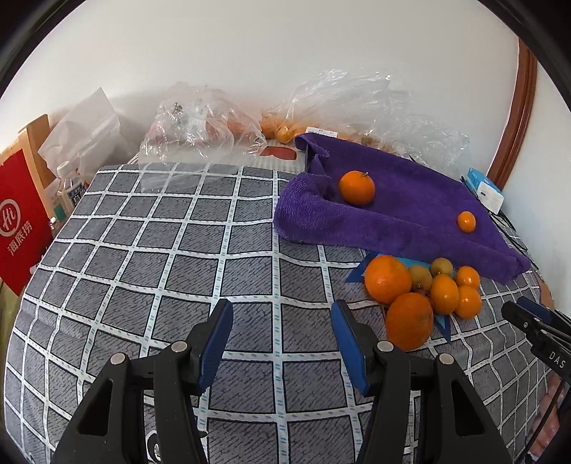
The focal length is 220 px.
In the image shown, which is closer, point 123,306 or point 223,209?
point 123,306

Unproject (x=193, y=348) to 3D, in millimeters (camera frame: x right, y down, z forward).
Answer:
(-34, 38, 73)

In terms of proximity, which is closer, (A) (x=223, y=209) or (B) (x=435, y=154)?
(A) (x=223, y=209)

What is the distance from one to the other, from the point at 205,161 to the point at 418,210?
291 mm

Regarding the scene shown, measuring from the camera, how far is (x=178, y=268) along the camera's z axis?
0.155 meters

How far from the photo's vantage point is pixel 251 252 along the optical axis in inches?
6.72

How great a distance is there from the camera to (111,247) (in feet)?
0.506

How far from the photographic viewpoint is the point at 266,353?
0.119 m

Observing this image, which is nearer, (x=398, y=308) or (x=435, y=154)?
(x=398, y=308)

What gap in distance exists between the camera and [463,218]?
0.238 meters

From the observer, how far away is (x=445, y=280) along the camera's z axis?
0.150 meters

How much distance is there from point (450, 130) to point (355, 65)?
0.245 m

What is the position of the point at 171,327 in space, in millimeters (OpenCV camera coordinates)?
(-71, 51, 122)

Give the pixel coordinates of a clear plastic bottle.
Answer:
[70, 189]

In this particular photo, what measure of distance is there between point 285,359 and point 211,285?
0.073 metres

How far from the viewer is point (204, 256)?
167 mm

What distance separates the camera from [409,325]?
11.4 centimetres

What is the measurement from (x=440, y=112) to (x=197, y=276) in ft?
2.029
